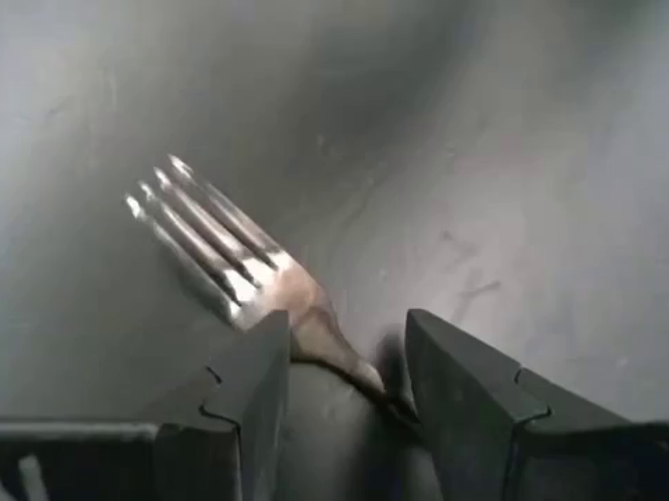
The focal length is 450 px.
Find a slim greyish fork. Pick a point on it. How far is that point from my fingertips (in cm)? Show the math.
Where the fingertips would meet: at (349, 328), depth ≈ 10.9 cm
Slim greyish fork: at (257, 283), depth ≈ 12.7 cm
Forward = object depth - fingertip depth = 12.7 - 10.9 = 1.8 cm
Right of the fingertips ≈ -2.4 cm
Down from the fingertips ≈ -1.0 cm
Total distance = sqrt(forward^2 + right^2 + down^2) = sqrt(1.8^2 + (-2.4)^2 + (-1.0)^2) = 3.2 cm
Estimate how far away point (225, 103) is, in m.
0.155
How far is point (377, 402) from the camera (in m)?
0.117
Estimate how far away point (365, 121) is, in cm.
15.7
